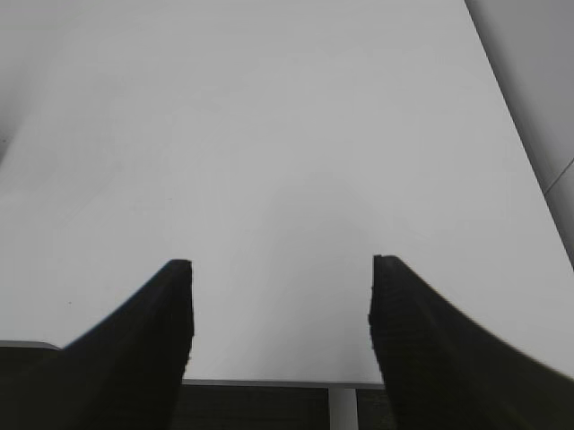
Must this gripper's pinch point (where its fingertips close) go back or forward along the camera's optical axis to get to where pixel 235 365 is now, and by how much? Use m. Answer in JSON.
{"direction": "forward", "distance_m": 0.208}

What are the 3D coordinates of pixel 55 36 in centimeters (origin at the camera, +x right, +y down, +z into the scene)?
(-29.1, -20.2, 55.1)

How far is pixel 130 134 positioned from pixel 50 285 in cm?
17.2

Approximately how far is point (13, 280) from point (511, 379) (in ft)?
1.298

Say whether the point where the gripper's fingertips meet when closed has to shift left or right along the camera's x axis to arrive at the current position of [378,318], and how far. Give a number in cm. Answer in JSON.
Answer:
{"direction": "right", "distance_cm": 2.4}

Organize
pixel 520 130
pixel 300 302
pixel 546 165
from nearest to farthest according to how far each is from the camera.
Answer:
1. pixel 300 302
2. pixel 546 165
3. pixel 520 130

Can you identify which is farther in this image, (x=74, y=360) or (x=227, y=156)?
(x=227, y=156)

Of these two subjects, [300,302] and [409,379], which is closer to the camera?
[409,379]

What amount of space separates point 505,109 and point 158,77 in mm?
398

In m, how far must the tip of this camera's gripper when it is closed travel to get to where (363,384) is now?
0.240

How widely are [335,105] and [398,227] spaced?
0.167m

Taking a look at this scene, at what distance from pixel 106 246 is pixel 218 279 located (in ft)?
0.340

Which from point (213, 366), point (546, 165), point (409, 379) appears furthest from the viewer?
point (546, 165)

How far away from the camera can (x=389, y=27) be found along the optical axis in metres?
0.583

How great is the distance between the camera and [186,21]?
578 millimetres

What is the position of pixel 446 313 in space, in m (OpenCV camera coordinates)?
(0.031, 0.023, 0.088)

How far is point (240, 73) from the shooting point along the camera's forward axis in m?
0.522

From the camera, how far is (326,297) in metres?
0.362

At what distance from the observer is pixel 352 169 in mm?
442

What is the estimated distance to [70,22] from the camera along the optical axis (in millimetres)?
568

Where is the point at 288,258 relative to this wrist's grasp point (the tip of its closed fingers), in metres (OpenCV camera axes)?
(0.000, 0.027, 0.261)

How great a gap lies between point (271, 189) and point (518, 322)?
23.9 cm

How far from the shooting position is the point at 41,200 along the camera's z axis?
41.1cm

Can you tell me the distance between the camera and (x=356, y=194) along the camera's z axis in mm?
424

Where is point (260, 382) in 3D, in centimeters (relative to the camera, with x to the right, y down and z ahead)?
(-2.1, 13.5, 32.5)

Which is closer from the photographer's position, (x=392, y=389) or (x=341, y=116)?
(x=392, y=389)

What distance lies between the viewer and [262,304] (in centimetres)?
35.7
